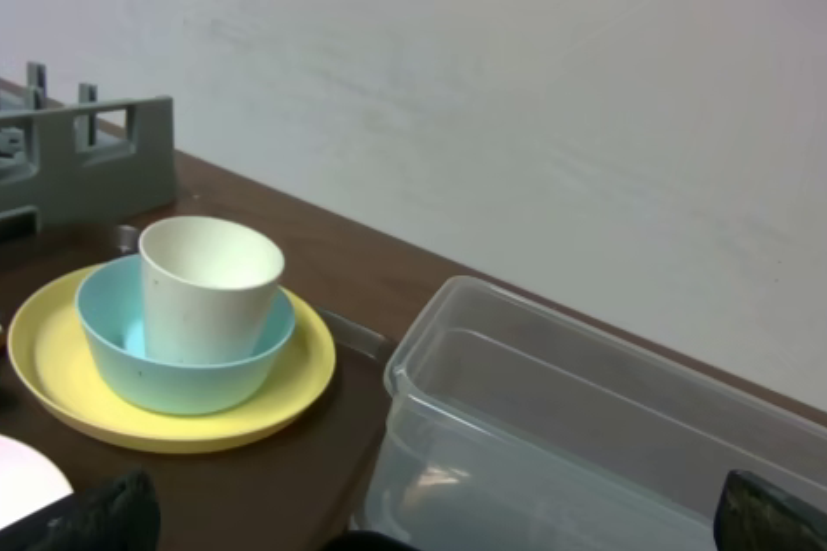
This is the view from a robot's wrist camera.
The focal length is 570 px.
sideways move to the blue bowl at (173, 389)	5 inches to the left
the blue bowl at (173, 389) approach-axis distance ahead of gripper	7 inches
